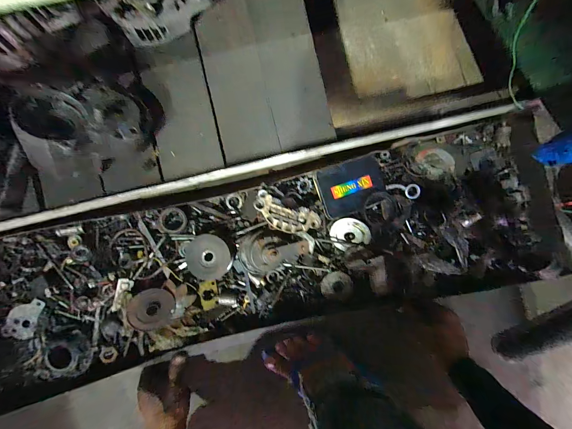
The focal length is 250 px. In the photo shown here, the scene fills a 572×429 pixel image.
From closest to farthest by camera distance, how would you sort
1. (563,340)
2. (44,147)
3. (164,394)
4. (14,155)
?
(44,147)
(14,155)
(164,394)
(563,340)

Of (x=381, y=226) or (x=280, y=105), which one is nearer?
(x=280, y=105)

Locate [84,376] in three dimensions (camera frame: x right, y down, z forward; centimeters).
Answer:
(-35.7, 28.8, 45.1)

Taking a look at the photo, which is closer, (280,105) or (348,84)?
(280,105)

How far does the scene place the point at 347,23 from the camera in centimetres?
52.9

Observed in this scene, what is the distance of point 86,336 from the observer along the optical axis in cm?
45.3

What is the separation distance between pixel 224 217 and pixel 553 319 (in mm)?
683

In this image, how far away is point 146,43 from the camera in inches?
14.72

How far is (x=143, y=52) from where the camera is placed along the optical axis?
38.1 cm

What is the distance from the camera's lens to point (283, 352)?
1.518ft

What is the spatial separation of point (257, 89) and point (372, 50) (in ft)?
0.989

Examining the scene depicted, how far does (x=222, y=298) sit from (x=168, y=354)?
0.417 ft

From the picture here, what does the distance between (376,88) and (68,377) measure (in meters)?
0.786

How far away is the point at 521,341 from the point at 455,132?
0.444 m

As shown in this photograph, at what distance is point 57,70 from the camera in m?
0.331

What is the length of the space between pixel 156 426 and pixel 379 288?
1.420 ft

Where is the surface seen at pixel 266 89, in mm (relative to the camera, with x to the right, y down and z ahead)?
(-30, -191, 389)

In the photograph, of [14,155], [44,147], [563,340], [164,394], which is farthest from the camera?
[563,340]

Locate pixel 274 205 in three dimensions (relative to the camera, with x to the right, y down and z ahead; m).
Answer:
(-0.018, -0.015, 0.422)

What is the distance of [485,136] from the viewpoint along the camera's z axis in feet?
1.707

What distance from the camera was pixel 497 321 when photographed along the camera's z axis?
52.7cm

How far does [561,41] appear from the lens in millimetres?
323

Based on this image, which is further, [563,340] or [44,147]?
[563,340]
